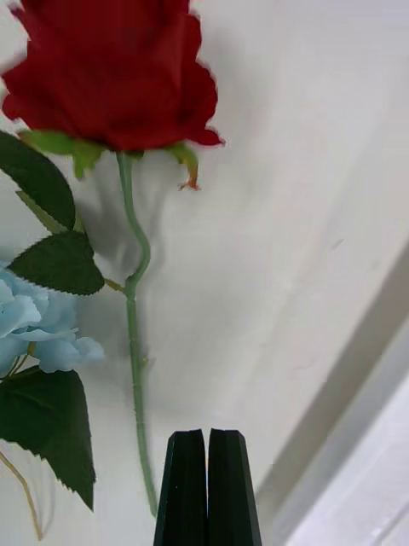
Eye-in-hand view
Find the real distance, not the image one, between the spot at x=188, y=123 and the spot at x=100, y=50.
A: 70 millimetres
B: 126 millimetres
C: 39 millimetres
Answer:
C
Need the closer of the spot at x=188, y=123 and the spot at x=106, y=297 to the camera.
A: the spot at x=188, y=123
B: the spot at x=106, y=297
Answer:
A
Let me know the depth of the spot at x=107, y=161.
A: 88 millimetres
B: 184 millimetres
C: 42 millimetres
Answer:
B
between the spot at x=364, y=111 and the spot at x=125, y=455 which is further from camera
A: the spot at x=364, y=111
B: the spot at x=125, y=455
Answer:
B
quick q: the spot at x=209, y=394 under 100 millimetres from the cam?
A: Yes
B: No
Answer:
B
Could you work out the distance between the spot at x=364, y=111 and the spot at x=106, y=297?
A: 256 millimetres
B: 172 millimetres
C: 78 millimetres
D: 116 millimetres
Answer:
B
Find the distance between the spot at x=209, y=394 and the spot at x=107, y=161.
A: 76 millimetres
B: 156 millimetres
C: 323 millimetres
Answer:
B
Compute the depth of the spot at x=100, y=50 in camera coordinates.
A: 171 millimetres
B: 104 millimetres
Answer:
B
